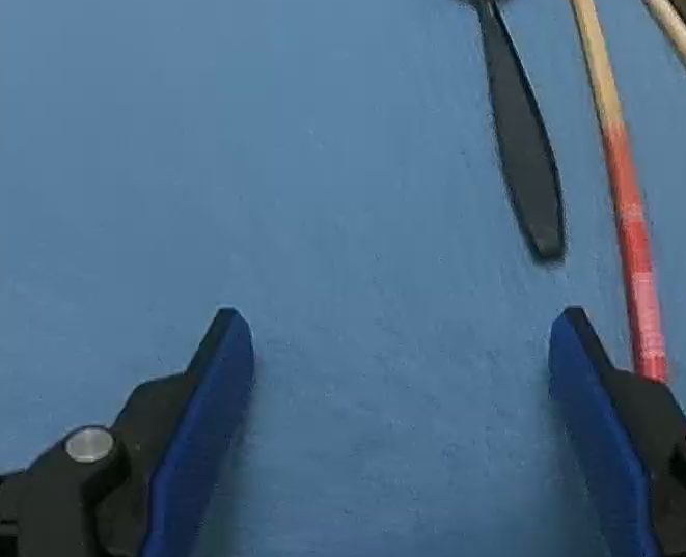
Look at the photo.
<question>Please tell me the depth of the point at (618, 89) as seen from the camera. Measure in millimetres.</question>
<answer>167 millimetres</answer>
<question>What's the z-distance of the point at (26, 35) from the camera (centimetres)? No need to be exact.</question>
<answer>19 centimetres</answer>
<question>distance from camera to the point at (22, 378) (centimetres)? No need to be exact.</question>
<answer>14 centimetres</answer>
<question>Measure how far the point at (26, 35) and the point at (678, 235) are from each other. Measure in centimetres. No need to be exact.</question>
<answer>21 centimetres</answer>
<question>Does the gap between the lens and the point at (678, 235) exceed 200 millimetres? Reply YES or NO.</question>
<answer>NO</answer>
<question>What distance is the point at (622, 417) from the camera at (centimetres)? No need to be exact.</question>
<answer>9 centimetres</answer>
